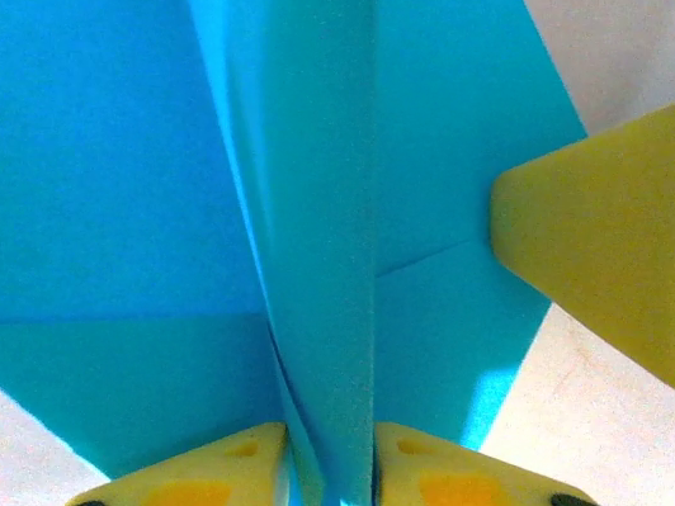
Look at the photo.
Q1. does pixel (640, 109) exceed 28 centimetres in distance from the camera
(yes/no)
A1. No

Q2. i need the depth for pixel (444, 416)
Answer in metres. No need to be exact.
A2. 0.11 metres

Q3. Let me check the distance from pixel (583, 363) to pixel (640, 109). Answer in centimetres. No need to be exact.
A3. 6 centimetres

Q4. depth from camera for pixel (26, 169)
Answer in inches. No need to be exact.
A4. 3 inches

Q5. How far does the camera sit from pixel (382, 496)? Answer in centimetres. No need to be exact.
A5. 7 centimetres

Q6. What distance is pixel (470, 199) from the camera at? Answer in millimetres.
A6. 106 millimetres

